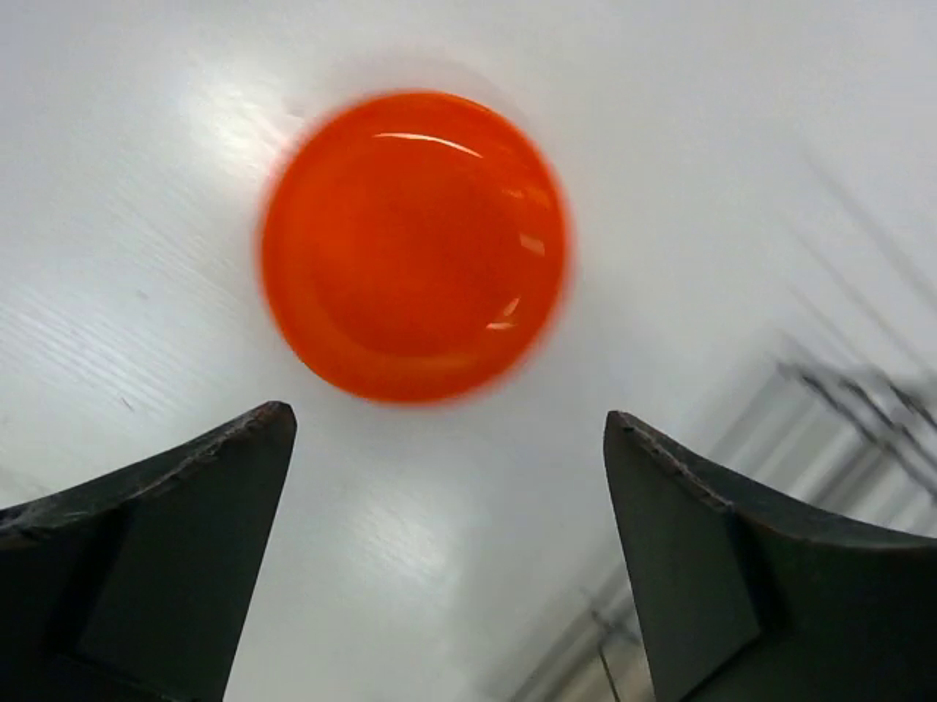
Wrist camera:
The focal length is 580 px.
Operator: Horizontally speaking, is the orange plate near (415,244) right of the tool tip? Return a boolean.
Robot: false
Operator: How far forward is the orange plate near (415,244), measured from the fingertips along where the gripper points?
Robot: 144mm
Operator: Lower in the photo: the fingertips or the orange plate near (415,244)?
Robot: the fingertips
